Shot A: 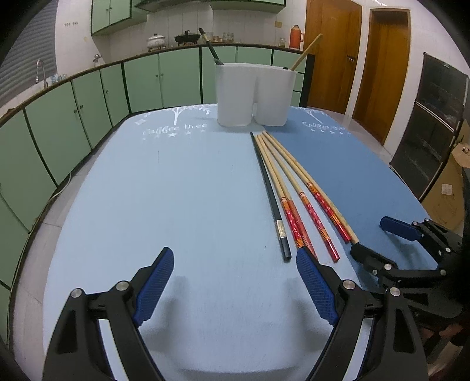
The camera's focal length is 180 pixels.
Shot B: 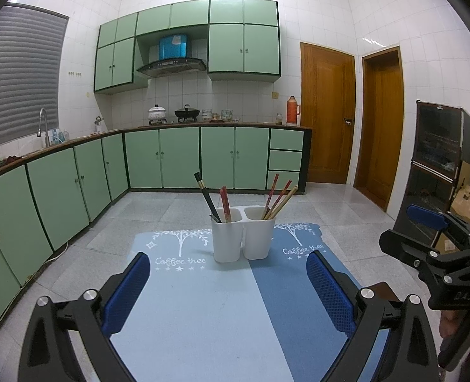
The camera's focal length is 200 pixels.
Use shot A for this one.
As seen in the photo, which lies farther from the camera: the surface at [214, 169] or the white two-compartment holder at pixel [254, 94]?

The white two-compartment holder at pixel [254, 94]

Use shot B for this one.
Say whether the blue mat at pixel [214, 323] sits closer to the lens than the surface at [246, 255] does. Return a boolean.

True

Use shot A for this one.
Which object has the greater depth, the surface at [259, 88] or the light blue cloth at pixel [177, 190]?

The surface at [259, 88]

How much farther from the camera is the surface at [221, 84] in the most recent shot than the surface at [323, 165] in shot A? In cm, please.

200.2 cm

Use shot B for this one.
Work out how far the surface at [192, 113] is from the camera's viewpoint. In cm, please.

210.8 cm

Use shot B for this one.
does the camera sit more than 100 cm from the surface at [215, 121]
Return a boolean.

True

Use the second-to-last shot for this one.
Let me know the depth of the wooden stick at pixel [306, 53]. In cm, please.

21.9 cm

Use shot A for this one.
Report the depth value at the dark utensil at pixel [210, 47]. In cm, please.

25.5 cm

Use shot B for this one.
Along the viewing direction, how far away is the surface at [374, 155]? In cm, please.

226.4 cm

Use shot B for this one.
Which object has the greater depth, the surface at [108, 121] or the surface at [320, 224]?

The surface at [108, 121]

